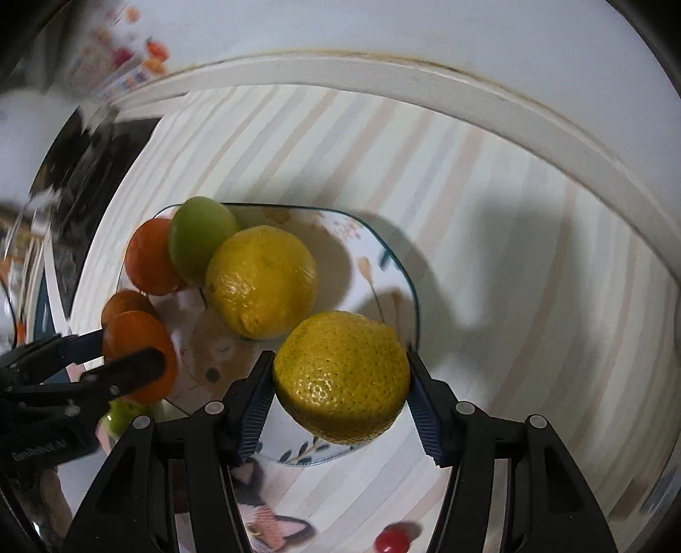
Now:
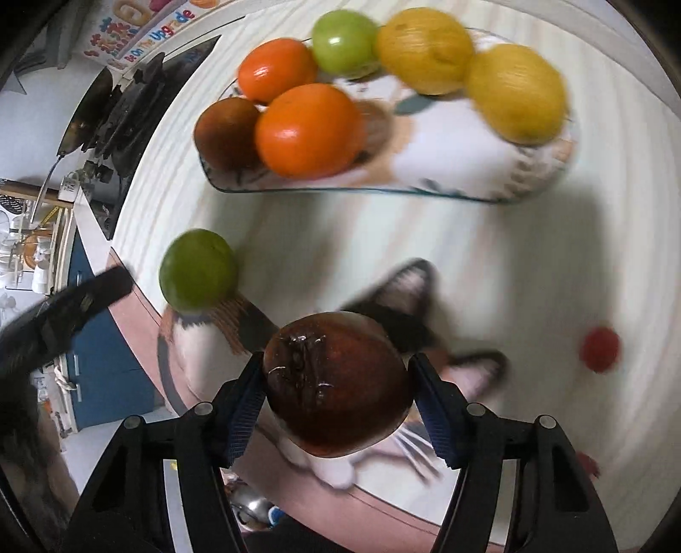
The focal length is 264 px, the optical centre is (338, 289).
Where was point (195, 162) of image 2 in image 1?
hidden
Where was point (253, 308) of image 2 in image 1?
hidden
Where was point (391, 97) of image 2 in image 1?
hidden
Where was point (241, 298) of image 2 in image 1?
hidden
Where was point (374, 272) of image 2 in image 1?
hidden
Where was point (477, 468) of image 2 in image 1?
on the gripper
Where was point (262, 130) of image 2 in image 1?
hidden
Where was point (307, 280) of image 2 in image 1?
hidden
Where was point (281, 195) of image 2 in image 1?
hidden
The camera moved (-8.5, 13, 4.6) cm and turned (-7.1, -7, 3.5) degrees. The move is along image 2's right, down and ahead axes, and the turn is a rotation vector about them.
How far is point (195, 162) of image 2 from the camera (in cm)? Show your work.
In image 1: hidden, so can't triangulate
Estimated depth ≈ 22.5 cm
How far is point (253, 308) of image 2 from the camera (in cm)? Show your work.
In image 1: hidden, so can't triangulate
Estimated depth ≈ 18.2 cm
